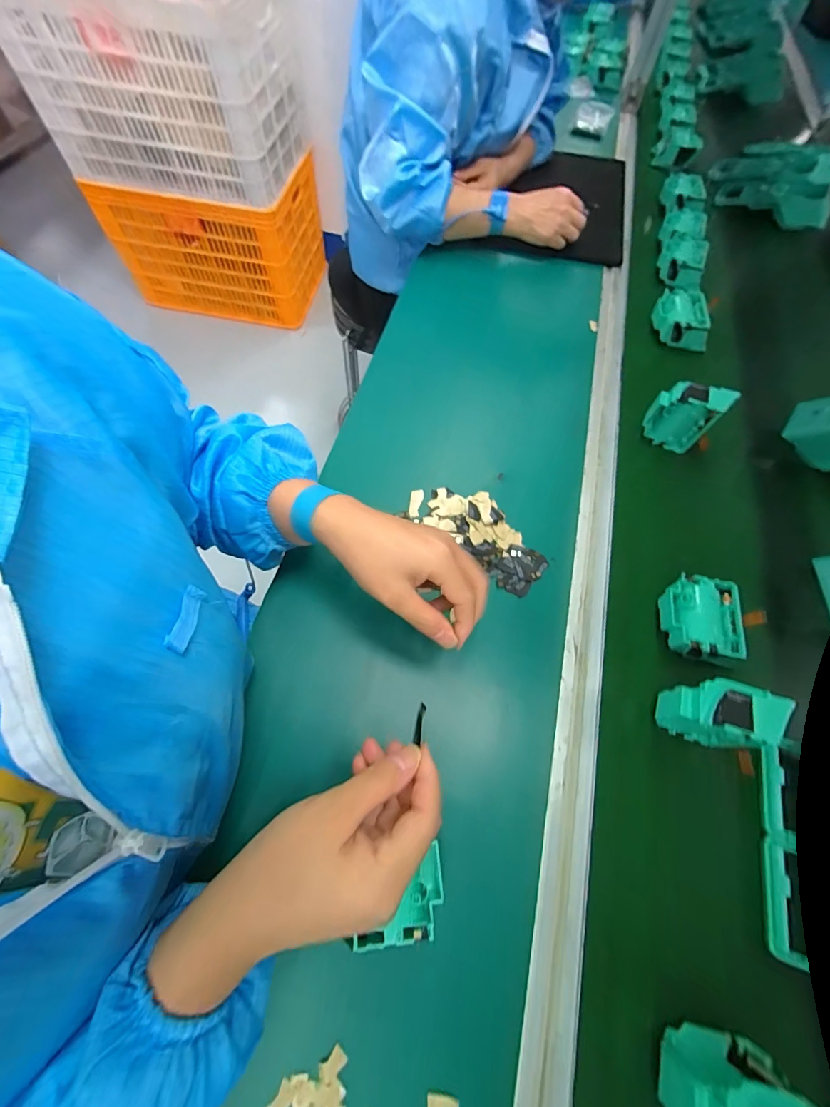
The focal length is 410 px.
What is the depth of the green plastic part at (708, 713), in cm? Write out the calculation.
Opposite edges: (657, 696), (785, 734)
True size ≈ 11.4 cm
Size in pixels = √((785 − 657)² + (734 − 696)²) = 134 px
Distance from the camera = focal length × true size ÷ size in pixels = 410 × 11.4 ÷ 134 = 34.9 cm
